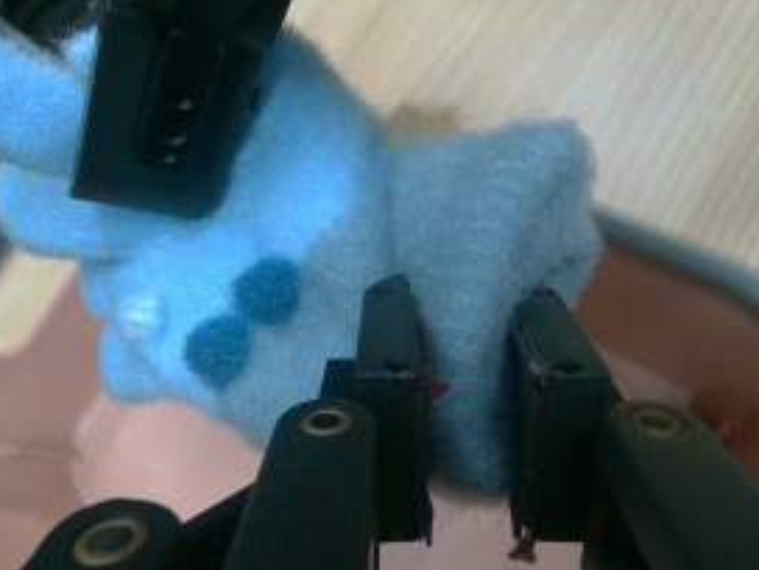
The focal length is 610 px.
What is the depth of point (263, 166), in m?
0.110
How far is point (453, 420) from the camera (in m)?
0.089
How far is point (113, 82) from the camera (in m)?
0.092
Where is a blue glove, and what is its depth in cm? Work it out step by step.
Location: (224, 291)
Edge pixels: (179, 398), (296, 37)
Size in pixels = √((296 - 179)² + (398 - 37)²) = 379 px
True size ≈ 7.1 cm
Depth = focal length × true size / size in pixels = 610 × 7.1 / 379 = 11.4 cm
